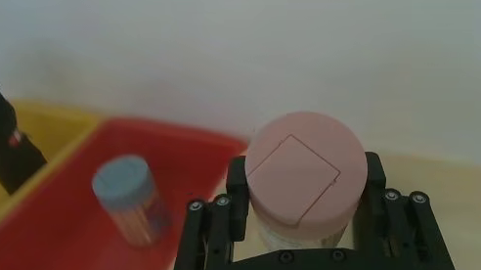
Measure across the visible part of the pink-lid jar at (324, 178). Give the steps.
True span ~ 4.6 cm
Edges: (247, 183), (366, 176)
Apparent span = sqrt((366 - 247)**2 + (183 - 176)**2) = 119 px
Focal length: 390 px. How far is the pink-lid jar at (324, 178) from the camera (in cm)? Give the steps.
Distance from the camera = focal length * true span / apparent span = 390 * 4.6 / 119 = 15.1 cm
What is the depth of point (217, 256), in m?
0.123
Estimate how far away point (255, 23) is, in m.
0.330
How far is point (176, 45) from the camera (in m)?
0.371
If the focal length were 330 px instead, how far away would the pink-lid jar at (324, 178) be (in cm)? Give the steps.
Distance from the camera = focal length * true span / apparent span = 330 * 4.6 / 119 = 12.8 cm
